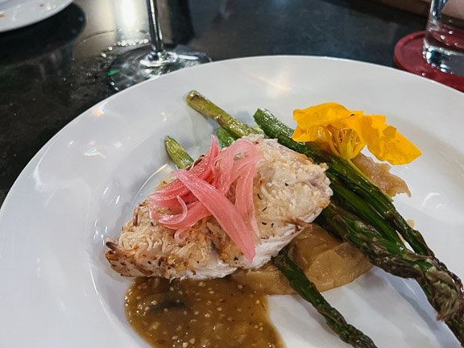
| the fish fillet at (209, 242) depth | 36.2 cm |
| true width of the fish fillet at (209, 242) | 6.0 cm |
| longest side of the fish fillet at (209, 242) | 11.4 cm |
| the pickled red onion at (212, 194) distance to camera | 36.4 cm |
